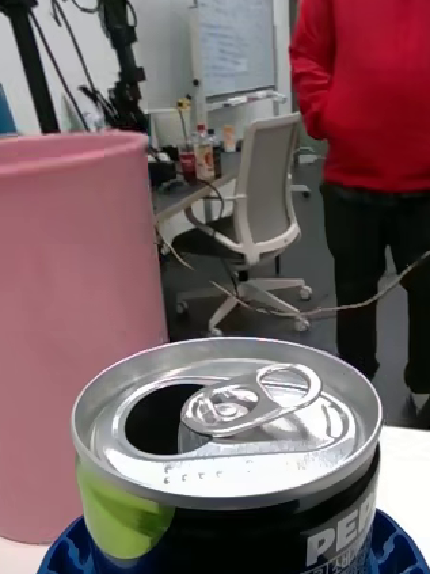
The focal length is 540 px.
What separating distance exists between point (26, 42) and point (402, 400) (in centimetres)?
158.0

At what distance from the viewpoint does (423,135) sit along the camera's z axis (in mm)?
1352

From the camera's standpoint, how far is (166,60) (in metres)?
3.405

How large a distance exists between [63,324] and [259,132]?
198.6 cm

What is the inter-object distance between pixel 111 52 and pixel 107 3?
208.0cm

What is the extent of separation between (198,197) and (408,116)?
810 millimetres

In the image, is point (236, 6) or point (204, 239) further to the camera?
point (236, 6)

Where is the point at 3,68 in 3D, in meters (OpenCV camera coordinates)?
(-0.803, -0.826, 2.109)

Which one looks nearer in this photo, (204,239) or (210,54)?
(204,239)

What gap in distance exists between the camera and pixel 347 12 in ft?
4.400

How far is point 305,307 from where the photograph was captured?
2706mm

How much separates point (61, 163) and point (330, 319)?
2.378 metres

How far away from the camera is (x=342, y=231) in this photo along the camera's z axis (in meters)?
1.582

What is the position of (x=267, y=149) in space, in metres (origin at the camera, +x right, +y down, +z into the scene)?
(0.221, -0.565, 2.263)

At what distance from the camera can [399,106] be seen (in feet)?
4.384

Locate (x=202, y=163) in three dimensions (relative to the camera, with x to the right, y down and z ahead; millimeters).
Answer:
(-45, -463, 2068)

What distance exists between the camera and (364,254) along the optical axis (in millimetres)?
1587

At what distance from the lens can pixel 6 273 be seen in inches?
9.88

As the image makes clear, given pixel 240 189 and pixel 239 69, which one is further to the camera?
pixel 239 69

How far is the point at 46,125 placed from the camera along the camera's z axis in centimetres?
90.7

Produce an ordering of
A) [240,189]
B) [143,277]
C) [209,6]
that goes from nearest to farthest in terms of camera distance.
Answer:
[143,277]
[240,189]
[209,6]

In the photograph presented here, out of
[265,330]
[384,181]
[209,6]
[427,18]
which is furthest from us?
[209,6]

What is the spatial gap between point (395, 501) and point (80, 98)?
8.412 ft
